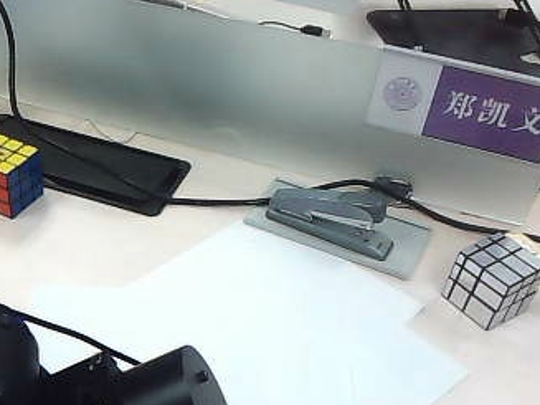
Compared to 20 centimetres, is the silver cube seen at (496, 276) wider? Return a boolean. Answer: False
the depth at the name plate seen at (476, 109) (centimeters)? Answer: Around 75.3 centimetres.
